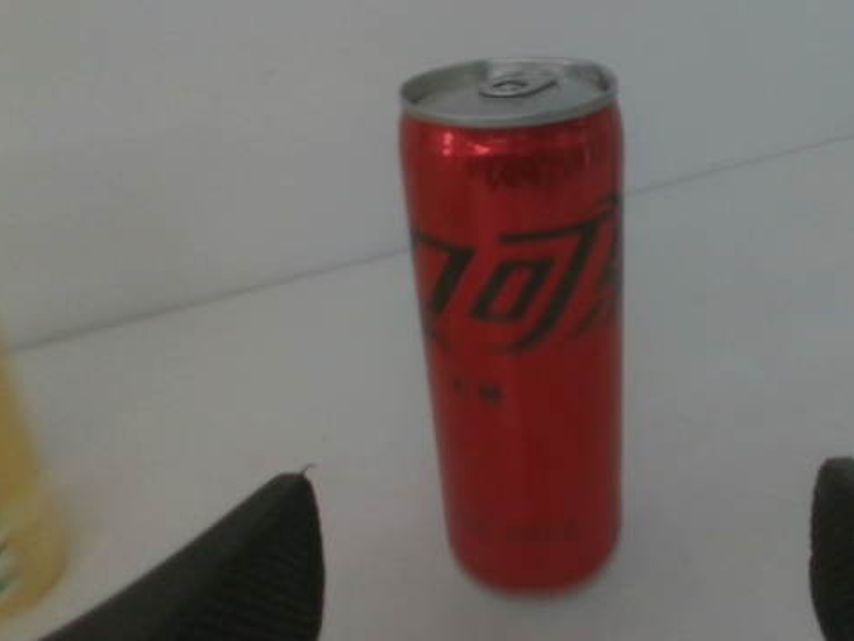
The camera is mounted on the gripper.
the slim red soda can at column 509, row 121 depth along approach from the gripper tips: 0.069m
